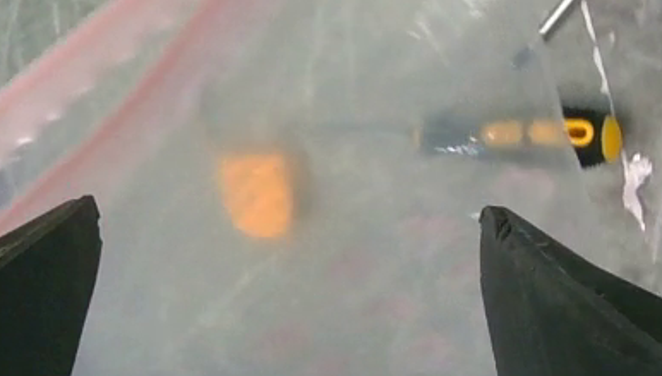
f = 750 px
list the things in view plastic bag, screwdriver, blurry orange object, gripper fingers
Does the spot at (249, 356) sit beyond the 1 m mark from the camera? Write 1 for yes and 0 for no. 0
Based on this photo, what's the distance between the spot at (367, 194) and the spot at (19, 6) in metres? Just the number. 0.326
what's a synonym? A synonym is a word that means the same or nearly the same as another word.
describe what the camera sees A cloudy plastic bag lies between two dark gripper fingers, with a blurry orange object and most of a black and yellow screwdriver showing through it.
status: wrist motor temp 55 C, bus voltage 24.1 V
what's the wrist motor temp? 55 C
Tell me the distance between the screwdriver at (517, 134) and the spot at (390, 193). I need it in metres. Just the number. 0.087
